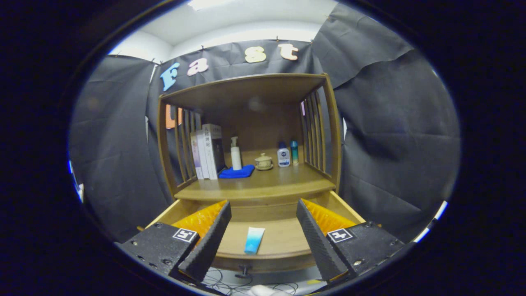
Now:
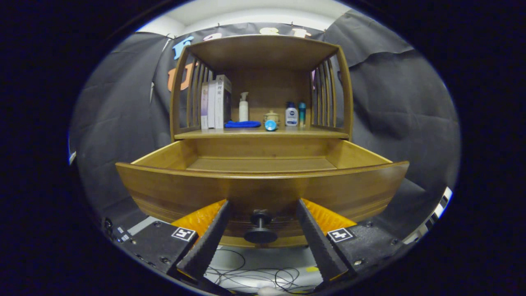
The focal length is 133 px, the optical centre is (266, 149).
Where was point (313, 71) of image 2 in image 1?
[302, 103]
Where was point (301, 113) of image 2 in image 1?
[294, 151]
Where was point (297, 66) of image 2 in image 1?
[284, 100]
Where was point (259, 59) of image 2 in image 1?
[243, 100]
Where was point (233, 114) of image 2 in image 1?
[226, 160]
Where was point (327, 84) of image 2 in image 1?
[315, 119]
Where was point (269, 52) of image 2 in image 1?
[250, 94]
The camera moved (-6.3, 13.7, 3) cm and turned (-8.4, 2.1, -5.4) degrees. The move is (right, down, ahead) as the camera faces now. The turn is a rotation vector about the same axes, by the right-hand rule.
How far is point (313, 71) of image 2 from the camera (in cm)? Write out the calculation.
Same point in image 1: (302, 103)
Lens distortion: too large to triangulate
Depth: about 57.2 cm
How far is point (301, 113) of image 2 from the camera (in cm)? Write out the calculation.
Same point in image 1: (294, 151)
Lens distortion: too large to triangulate
Depth: about 64.0 cm
